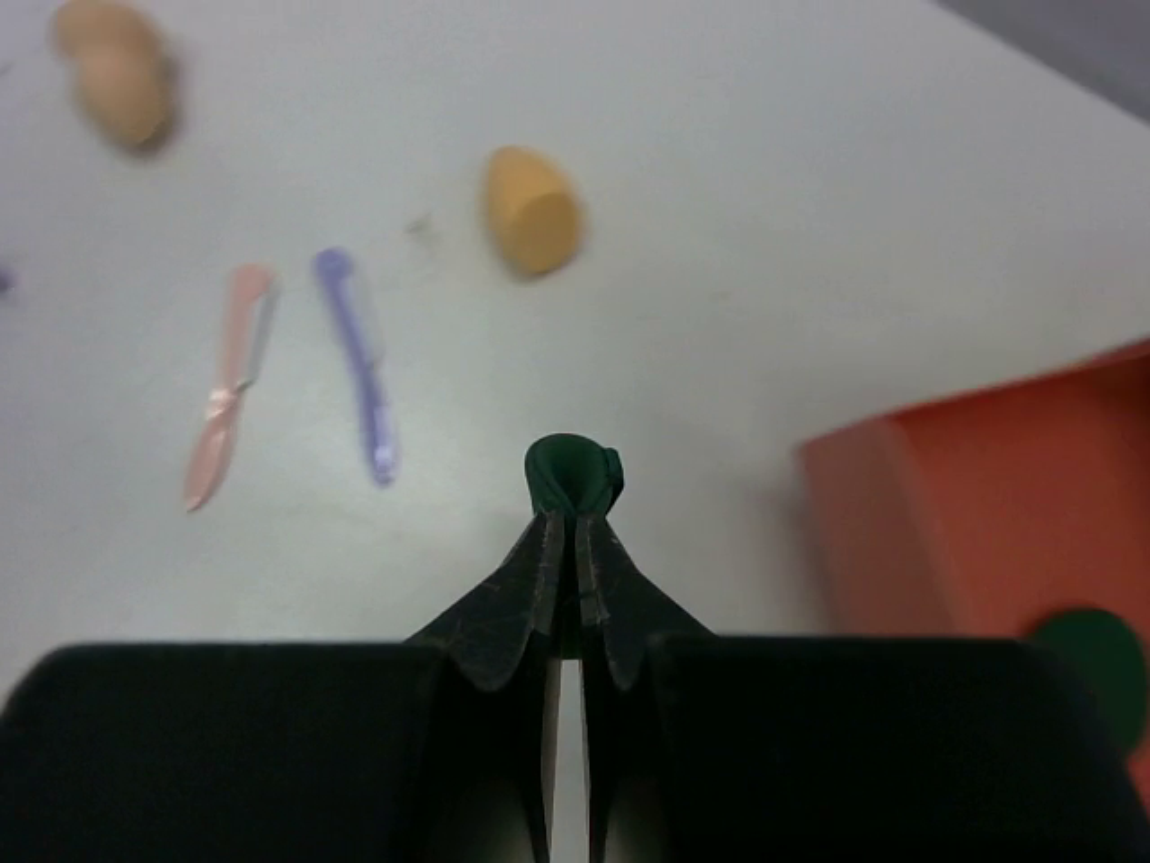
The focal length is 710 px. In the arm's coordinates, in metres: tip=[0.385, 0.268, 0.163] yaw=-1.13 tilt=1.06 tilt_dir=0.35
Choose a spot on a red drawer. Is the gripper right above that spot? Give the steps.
Red drawer: at (980, 504)
Where the gripper would land: (515, 549)
Offset right in the picture ≈ 0.162 m
Offset up in the picture ≈ 0.014 m
Picture right, in the arm's axes = (cos(yaw), sin(yaw)) = (cos(-1.13), sin(-1.13)) = (0.427, -0.904)
Picture up, in the arm's axes = (-sin(yaw), cos(yaw)) = (0.904, 0.427)
Move = offset right * picture right + offset up * picture up = 0.162 * (0.427, -0.904) + 0.014 * (0.904, 0.427) = (0.082, -0.140) m
New position = tip + move = (0.385, 0.268) + (0.082, -0.140) = (0.467, 0.128) m
Distance to move = sqrt(0.082^2 + (-0.140)^2) = 0.162 m
Lined up (within 0.02 m)? 0.162 >= 0.02, so no
